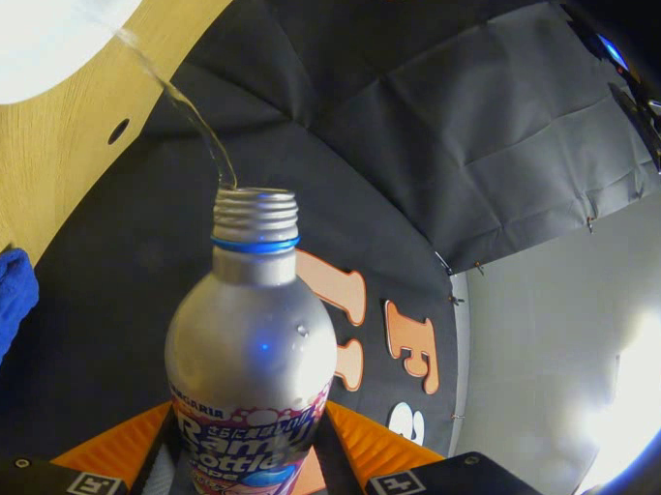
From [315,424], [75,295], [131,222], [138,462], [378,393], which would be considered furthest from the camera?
[378,393]

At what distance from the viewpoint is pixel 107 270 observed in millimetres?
370

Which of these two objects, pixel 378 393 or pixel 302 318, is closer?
pixel 302 318

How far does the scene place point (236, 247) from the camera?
8.6cm

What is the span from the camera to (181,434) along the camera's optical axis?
3.76 inches

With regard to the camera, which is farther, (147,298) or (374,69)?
(374,69)

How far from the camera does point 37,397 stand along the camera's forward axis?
0.219 metres

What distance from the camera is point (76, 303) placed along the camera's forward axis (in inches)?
12.69

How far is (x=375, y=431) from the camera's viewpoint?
0.104 meters

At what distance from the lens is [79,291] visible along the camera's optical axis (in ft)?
1.086

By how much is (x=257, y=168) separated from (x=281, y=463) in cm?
63.2

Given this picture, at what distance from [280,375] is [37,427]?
0.428m

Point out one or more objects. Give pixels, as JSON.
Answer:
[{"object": "water bottle", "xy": [252, 345]}]

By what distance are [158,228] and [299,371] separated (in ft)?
1.540

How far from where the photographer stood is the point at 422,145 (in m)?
0.831

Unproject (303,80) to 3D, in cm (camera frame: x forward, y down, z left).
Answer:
(62.6, -43.7, 3.4)

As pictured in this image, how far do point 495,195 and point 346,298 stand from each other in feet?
2.375

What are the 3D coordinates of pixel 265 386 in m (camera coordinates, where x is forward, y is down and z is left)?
(0.081, 0.046, 0.017)
